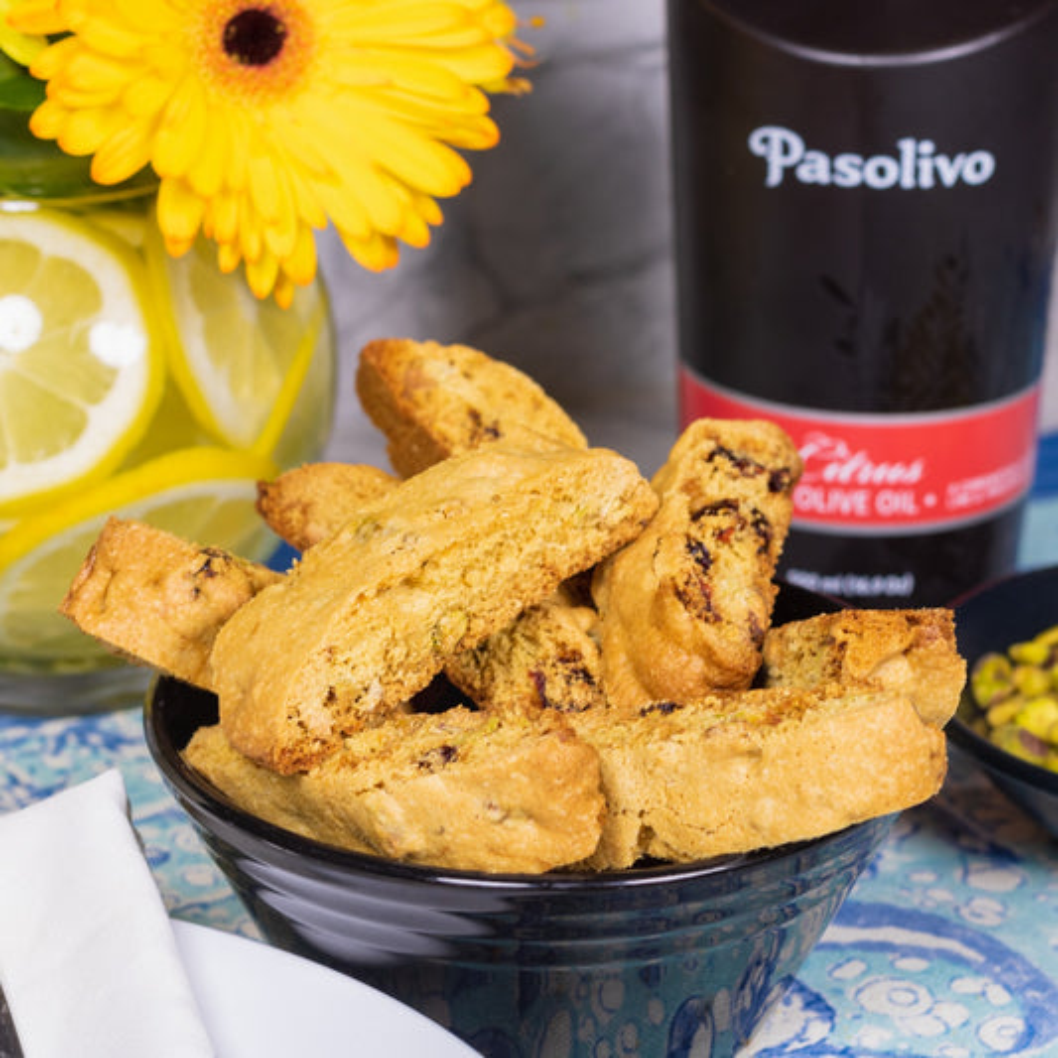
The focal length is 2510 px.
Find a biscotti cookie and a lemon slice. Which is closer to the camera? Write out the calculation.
Biscotti cookie: at (413, 590), depth: about 39.7 cm
Lemon slice: at (235, 344), depth: about 52.4 cm
Depths: 39.7 < 52.4
Answer: biscotti cookie
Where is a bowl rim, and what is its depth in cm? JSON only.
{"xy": [429, 872], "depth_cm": 37.1}
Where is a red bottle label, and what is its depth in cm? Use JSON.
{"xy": [894, 457], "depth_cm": 55.8}
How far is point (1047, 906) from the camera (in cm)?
47.2
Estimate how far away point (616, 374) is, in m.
0.726
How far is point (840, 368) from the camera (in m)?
0.552
